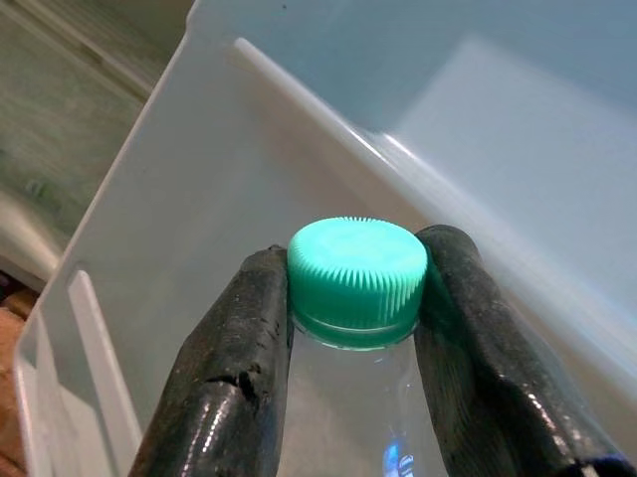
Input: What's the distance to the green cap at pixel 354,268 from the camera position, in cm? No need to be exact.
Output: 8 centimeters
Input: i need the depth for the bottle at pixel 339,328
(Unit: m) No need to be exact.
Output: 0.08 meters
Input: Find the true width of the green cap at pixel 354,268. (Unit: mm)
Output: 27 millimeters
